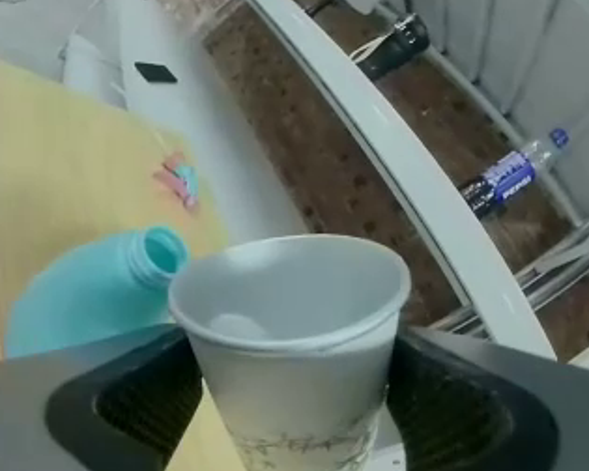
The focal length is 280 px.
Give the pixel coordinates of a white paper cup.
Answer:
(290,354)

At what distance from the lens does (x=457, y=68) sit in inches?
31.85

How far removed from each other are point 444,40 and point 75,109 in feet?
3.461

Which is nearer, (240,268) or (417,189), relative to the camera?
(240,268)

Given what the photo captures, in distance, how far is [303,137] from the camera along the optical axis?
44.26 inches

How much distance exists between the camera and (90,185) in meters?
0.250

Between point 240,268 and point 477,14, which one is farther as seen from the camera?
point 477,14

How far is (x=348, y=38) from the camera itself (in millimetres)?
1081

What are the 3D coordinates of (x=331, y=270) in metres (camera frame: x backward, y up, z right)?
(-0.102, -0.013, 0.013)

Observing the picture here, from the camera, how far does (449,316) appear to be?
0.787 m

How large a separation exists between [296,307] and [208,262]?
36 mm

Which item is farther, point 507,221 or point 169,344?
point 507,221

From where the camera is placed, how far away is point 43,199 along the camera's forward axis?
7.83 inches

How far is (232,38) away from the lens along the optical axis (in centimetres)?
137.4

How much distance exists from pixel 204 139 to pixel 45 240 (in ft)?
2.154

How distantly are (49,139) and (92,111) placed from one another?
92mm

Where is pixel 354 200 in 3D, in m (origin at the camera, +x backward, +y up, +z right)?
(-1.015, 0.123, 0.219)

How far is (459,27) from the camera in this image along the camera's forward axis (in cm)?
62.9
